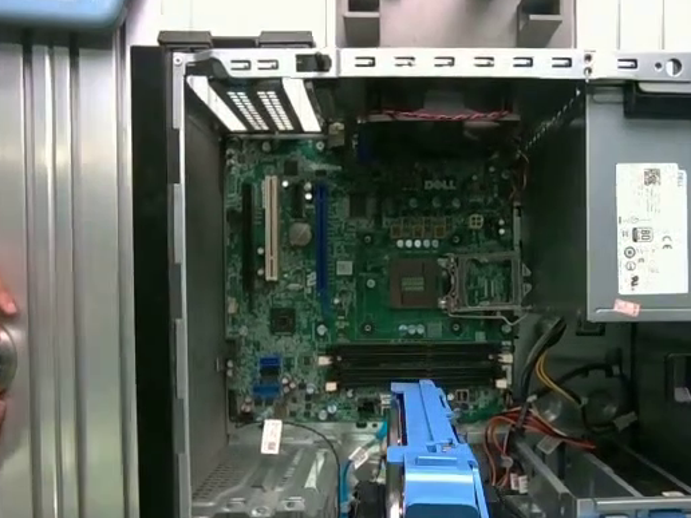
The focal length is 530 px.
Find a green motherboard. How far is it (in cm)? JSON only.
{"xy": [375, 273], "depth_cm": 44.9}
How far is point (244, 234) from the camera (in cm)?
44.0
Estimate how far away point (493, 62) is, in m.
0.29
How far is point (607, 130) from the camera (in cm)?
31.1
